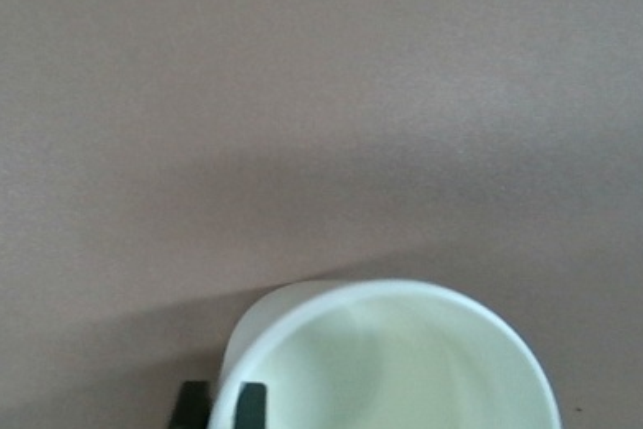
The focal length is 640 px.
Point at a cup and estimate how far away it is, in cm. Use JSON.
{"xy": [407, 411], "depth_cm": 20.3}
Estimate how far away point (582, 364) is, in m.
0.228
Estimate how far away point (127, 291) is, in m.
0.206
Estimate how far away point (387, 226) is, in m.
0.218
